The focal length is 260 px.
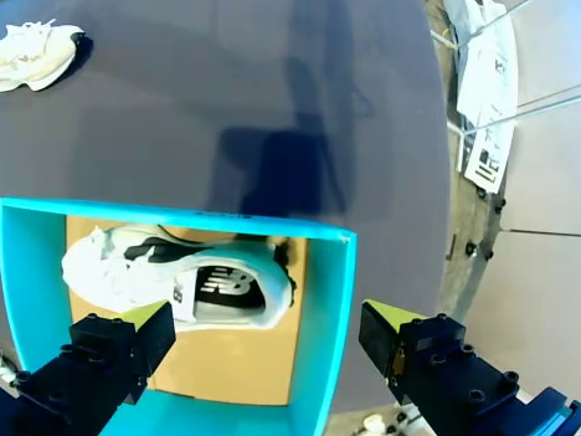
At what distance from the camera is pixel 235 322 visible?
23.6cm

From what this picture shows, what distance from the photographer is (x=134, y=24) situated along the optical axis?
0.947 ft

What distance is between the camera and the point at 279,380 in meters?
0.338

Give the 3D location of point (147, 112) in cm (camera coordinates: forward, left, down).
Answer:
(30.3, 19.7, -14.5)

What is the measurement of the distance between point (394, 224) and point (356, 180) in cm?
8.5

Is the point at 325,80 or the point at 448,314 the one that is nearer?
the point at 325,80

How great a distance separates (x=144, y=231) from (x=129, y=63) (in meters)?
0.263

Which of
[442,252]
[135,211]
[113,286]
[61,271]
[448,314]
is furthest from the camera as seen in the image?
[448,314]

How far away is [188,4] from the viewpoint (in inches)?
11.84

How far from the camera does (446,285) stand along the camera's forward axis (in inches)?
49.20

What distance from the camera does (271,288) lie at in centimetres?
22.0

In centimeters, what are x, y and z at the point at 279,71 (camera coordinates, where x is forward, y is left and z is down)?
(32.8, 1.2, -20.5)

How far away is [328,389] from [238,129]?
1.038 feet

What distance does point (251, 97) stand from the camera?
324mm

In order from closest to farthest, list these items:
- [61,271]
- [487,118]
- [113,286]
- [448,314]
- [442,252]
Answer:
[113,286]
[61,271]
[442,252]
[487,118]
[448,314]

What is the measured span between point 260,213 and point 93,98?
316mm

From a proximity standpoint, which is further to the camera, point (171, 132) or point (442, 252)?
point (442, 252)

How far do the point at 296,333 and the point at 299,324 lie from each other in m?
0.014

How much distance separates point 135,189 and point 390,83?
0.407 metres

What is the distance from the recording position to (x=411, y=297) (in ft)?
1.216

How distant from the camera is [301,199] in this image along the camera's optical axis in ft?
1.110

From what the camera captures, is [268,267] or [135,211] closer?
[135,211]

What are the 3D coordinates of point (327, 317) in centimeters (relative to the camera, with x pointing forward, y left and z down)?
(23.8, -3.6, 9.5)
